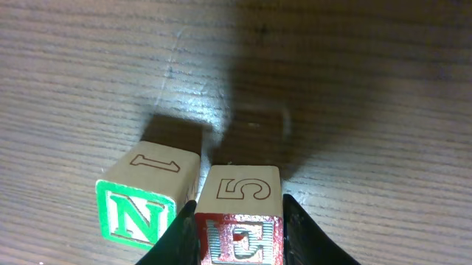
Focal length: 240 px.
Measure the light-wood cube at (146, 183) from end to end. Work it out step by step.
True size ≈ 4.1 cm
Opposite edges: (131, 245), (156, 144)
Apparent size = √((156 − 131)² + (245 − 144)²) = 104 px
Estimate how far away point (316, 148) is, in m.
0.098
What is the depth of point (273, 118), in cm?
9.5
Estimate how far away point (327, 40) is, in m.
0.081
